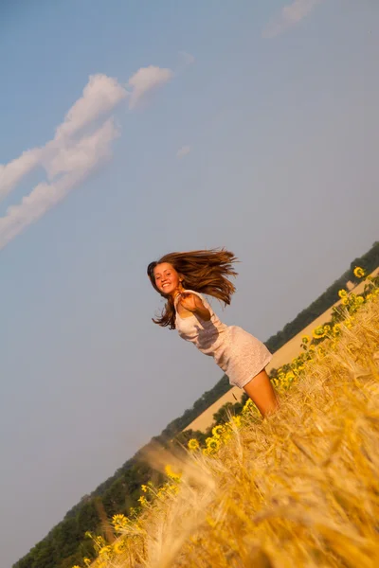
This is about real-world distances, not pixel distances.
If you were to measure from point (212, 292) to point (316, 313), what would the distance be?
60460 millimetres

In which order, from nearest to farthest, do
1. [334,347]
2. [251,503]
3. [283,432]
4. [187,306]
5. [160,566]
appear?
[160,566], [251,503], [283,432], [334,347], [187,306]

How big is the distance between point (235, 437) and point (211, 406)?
55.2 metres

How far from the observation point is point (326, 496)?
159 centimetres

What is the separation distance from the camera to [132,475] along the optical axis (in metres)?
23.1

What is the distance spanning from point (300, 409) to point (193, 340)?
413 centimetres

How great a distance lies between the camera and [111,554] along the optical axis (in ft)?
19.2

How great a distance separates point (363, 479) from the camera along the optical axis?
160 cm

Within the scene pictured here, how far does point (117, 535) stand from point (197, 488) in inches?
117

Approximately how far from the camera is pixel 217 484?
2322 millimetres

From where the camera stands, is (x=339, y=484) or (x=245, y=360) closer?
(x=339, y=484)

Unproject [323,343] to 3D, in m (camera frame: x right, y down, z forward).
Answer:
(1.29, 0.57, 6.37)

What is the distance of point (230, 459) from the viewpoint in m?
2.76

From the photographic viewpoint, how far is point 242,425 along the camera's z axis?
6.08 m

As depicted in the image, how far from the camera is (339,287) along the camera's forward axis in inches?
2211

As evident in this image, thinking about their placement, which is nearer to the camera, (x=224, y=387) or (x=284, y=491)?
(x=284, y=491)

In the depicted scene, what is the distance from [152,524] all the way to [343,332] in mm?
2004

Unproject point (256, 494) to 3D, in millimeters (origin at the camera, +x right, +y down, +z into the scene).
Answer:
(210, 663, 2080)

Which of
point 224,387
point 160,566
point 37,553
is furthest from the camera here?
point 224,387

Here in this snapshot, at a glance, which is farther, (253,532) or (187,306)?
(187,306)

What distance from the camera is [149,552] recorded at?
2.01 m

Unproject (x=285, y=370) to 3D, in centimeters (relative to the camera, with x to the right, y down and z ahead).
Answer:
(157, 141, 1078)

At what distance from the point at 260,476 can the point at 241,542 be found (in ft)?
1.38
